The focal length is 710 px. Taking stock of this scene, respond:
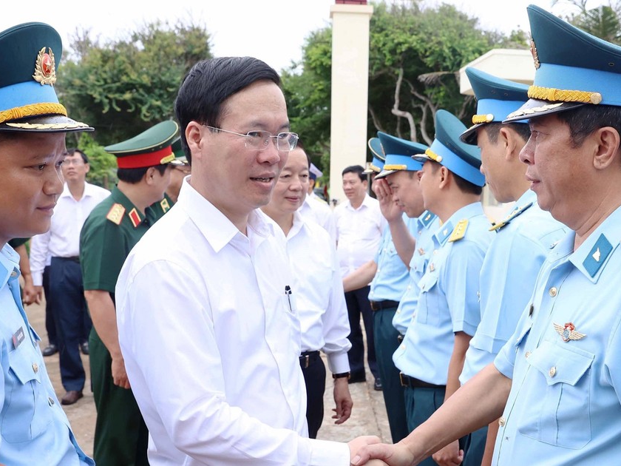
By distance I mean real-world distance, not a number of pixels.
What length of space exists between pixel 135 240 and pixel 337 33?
1112cm

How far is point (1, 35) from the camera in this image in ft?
5.33

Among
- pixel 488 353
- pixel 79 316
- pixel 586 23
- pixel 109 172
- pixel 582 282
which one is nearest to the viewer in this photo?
pixel 582 282

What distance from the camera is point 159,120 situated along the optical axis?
69.6 ft

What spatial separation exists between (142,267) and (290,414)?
1.89 ft

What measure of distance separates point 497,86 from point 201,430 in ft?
5.67

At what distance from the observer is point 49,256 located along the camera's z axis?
6.72m

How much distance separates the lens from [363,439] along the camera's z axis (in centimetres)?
204

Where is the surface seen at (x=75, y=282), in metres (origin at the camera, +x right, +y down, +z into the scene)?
(-2.11, 0.45, 6.34)

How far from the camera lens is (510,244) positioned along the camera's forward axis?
244 cm

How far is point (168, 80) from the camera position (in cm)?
2170

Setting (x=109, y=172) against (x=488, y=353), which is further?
(x=109, y=172)

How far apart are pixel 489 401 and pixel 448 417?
14 centimetres

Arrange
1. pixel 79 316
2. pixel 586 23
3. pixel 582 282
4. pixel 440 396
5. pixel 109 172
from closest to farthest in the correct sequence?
pixel 582 282 < pixel 440 396 < pixel 79 316 < pixel 586 23 < pixel 109 172

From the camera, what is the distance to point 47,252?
6.68 metres

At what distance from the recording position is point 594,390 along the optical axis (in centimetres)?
153

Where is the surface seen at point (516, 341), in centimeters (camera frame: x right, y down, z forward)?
(57, 30, 196)

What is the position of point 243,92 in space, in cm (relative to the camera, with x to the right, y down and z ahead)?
(-18, -38, 193)

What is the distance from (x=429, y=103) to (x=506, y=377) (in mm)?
21827

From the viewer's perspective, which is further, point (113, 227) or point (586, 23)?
point (586, 23)

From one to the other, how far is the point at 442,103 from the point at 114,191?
20102 mm

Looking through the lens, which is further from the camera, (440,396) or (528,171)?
(440,396)

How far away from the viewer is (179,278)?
5.73 feet
